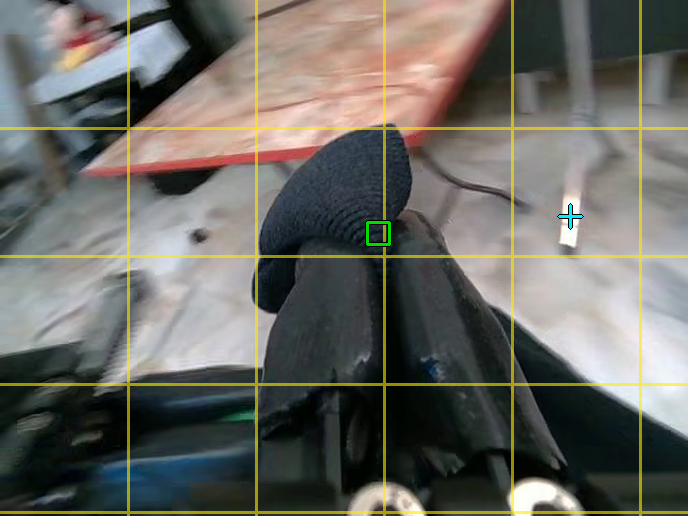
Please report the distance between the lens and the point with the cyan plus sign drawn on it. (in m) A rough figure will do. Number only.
1.09
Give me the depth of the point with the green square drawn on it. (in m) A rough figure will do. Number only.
0.07
